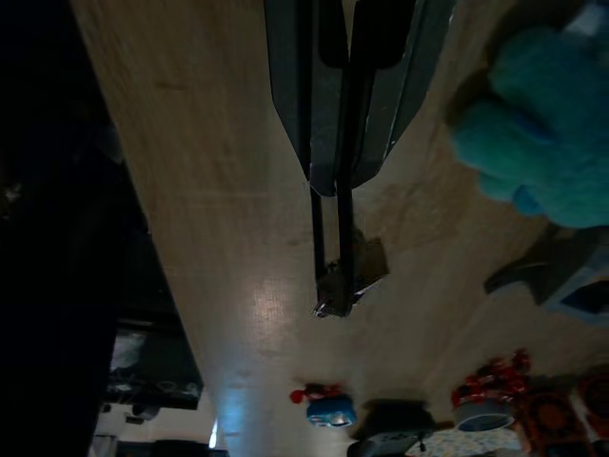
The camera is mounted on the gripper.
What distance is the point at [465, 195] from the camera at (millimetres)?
It's about 244mm away.

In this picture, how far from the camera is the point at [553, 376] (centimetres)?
Depth: 47.5cm.

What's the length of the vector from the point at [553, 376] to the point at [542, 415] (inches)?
Roughly 2.2in in a straight line.

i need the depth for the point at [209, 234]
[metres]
About 0.270m from the camera.

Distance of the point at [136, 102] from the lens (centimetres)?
19.0cm, roughly.

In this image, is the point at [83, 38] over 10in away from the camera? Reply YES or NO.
NO

